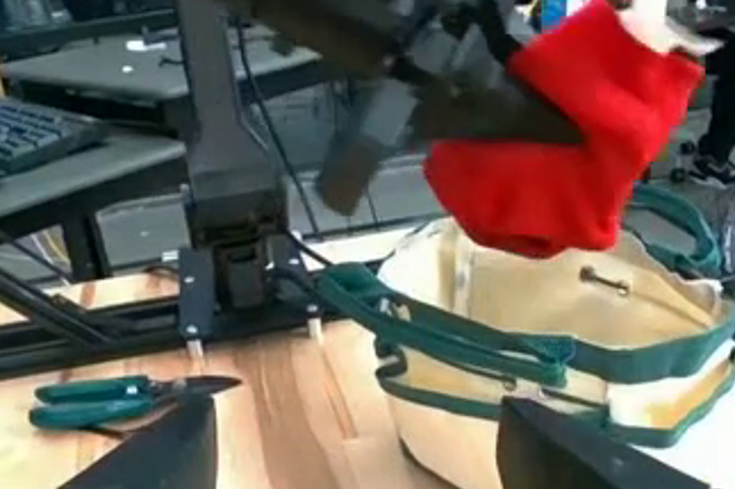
| forward reach from the jaw tips to the bag at [613, 305] | 30.0 cm |
| end effector lateral offset to the bag at [613, 305] | Right 16.9 cm |
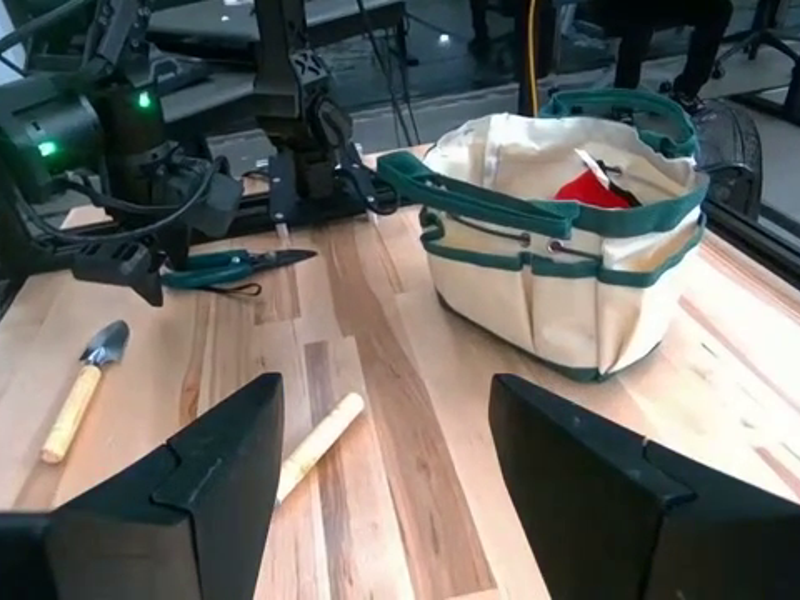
| forward reach from the jaw tips to the bag at [559, 272] | 22.8 cm |
| end effector lateral offset to the bag at [559, 272] | Right 12.3 cm |
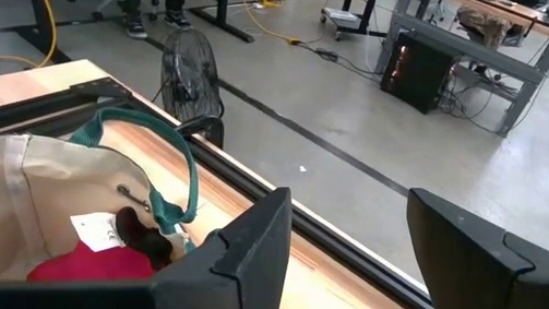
| forward reach from the jaw tips to the bag at [43, 179] | 15.0 cm |
| end effector lateral offset to the bag at [43, 179] | Left 22.9 cm |
